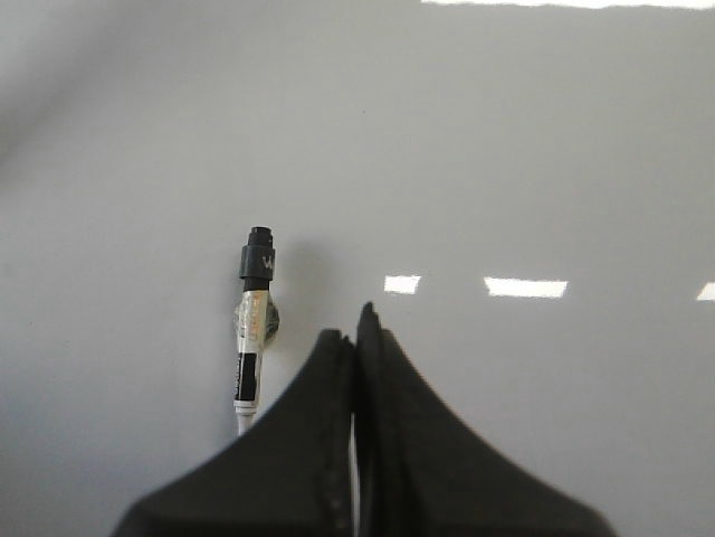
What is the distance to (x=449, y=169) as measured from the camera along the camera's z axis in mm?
390

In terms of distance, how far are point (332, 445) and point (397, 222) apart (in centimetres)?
31.1

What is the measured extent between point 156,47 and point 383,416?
0.382 metres

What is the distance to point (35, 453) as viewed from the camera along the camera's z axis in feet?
1.150

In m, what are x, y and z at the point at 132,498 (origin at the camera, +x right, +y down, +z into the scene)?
(-0.143, 0.161, 0.350)

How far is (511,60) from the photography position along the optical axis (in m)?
0.404

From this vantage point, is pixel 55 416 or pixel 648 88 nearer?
pixel 55 416

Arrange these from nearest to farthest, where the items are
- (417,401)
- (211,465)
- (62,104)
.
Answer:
(211,465)
(417,401)
(62,104)

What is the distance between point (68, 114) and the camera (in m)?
0.386

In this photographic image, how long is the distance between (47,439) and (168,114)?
0.228 metres

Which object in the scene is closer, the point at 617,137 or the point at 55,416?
the point at 55,416

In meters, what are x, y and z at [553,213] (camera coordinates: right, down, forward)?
(0.137, -0.021, 0.386)

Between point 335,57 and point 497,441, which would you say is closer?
point 497,441

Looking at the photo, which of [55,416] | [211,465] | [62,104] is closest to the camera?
[211,465]

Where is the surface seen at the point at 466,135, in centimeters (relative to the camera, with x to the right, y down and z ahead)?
(7.8, -7.7, 39.4)

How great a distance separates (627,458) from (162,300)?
1.058ft

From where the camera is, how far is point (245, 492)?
61mm

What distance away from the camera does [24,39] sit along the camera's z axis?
39.3 centimetres

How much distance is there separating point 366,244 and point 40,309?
0.721ft

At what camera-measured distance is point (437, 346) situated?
0.369m

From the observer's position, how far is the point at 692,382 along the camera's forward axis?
367mm

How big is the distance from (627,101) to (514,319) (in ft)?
0.590

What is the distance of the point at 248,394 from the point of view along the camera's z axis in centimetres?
34.1
